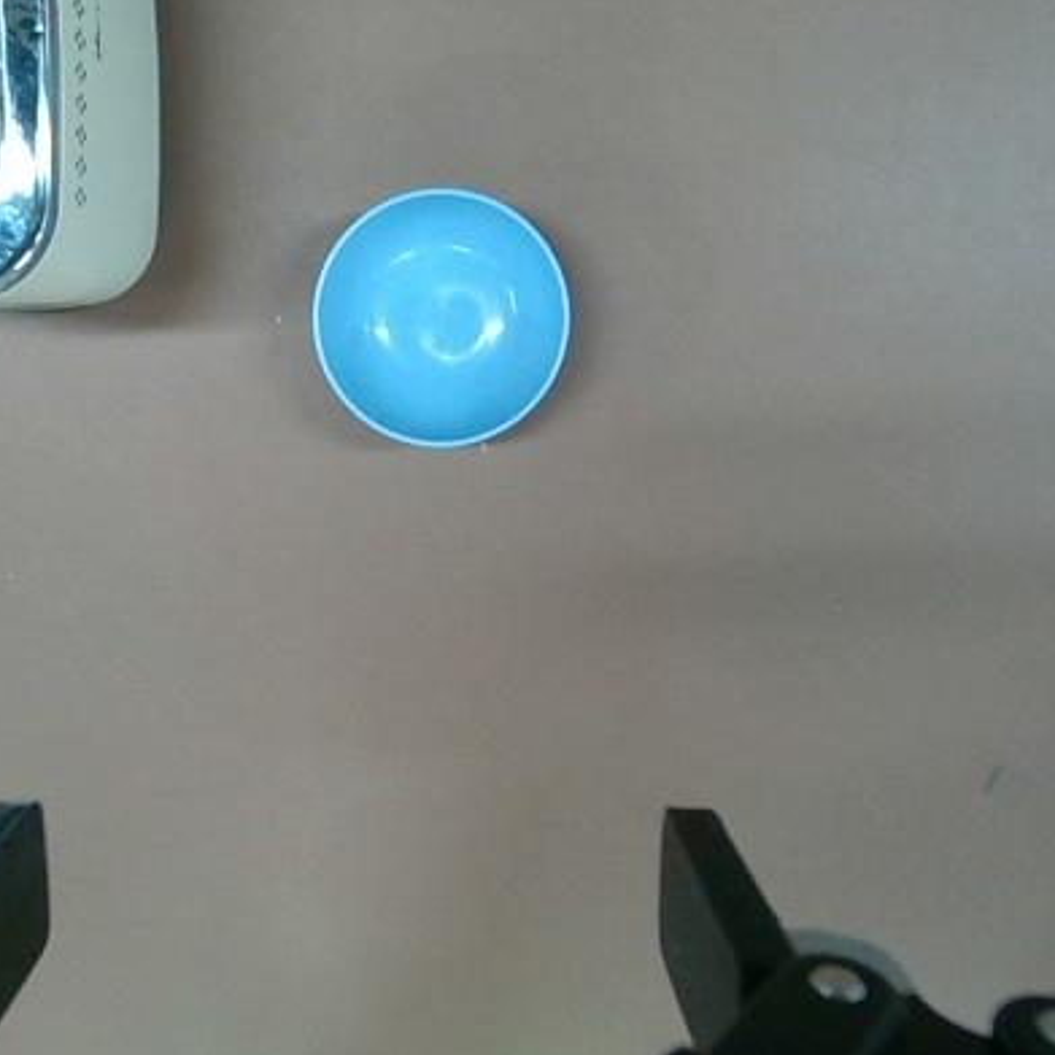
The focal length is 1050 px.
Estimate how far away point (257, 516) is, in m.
0.617
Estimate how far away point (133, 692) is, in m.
0.634
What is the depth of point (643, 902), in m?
0.642
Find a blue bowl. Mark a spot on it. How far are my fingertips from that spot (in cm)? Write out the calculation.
Where the fingertips would meet: pixel (352, 871), depth ≈ 16.4 cm
Blue bowl: pixel (443, 308), depth ≈ 58.5 cm
Forward = object depth - fingertip depth = 58.5 - 16.4 = 42.1 cm
Right of the fingertips ≈ 2.4 cm
Down from the fingertips ≈ -15.5 cm
Straight-line distance = √(forward² + right² + down²) = √(42.1² + 2.4² + (-15.5)²) = 44.9 cm
